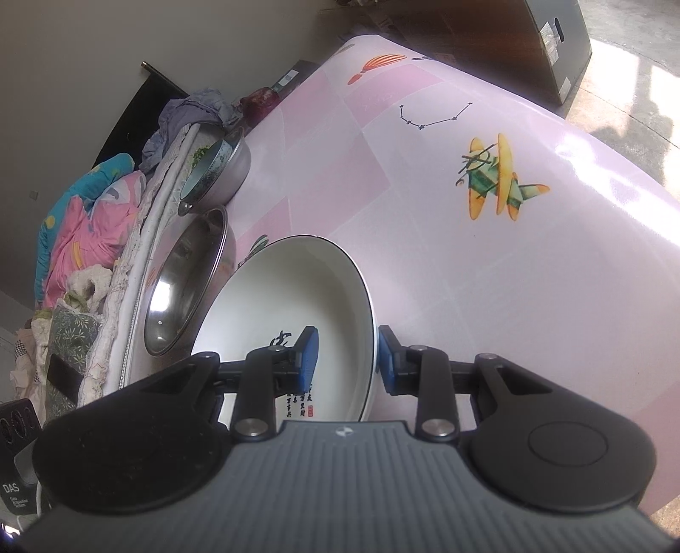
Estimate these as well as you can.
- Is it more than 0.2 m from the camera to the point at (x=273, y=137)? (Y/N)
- Y
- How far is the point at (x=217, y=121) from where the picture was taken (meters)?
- ~1.467 m
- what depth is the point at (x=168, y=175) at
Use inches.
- ~40.8 in
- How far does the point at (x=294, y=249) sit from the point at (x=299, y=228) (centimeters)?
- ~9.3 cm
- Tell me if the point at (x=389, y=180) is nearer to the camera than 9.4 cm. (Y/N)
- N
